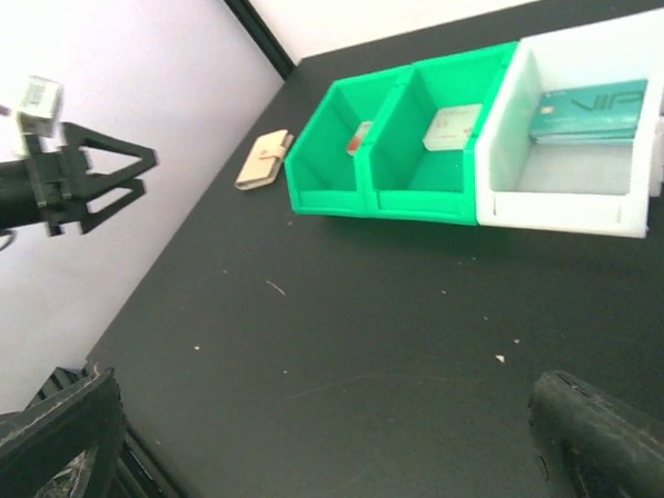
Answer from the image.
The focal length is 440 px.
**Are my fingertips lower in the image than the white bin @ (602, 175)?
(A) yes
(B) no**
A

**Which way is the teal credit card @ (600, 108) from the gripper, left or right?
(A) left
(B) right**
B

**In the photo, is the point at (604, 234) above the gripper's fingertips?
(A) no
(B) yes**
B

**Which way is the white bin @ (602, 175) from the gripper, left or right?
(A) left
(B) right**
B

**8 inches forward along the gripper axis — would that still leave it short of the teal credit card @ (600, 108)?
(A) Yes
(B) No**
A

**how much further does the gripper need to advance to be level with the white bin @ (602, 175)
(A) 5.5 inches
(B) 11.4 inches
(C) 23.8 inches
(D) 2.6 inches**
B

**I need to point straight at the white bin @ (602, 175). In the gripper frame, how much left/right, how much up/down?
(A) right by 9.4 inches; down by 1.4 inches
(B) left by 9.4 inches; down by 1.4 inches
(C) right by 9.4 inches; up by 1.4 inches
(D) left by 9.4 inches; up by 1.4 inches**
A

